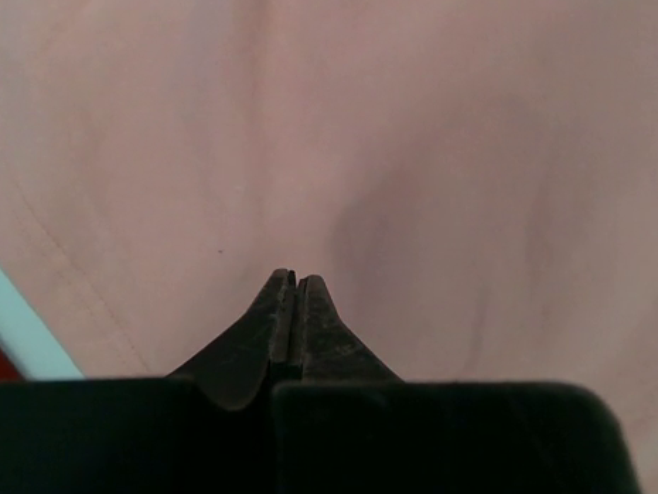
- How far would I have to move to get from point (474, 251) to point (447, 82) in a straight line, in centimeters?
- Straight line: 5.3 centimeters.
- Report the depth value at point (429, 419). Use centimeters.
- Close to 3.3 centimeters.
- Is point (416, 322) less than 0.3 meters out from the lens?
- Yes
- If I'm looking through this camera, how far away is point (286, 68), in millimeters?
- Maybe 175 millimeters.
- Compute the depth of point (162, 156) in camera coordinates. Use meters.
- That's 0.188 meters.
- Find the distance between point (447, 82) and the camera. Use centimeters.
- About 16.8 centimeters from the camera.
